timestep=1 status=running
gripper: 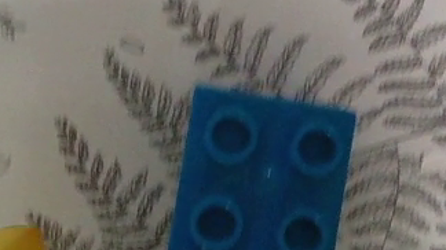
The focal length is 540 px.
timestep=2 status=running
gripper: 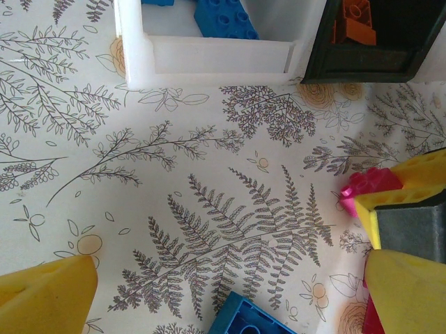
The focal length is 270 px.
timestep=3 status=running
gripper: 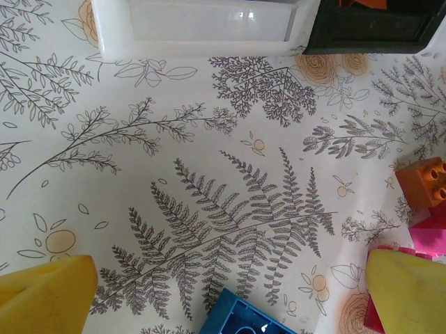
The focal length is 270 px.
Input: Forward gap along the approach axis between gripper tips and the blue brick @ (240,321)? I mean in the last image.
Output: 2 cm
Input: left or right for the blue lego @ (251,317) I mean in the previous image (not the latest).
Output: right
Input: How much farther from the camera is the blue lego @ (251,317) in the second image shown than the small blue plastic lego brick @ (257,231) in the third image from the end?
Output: 5 cm
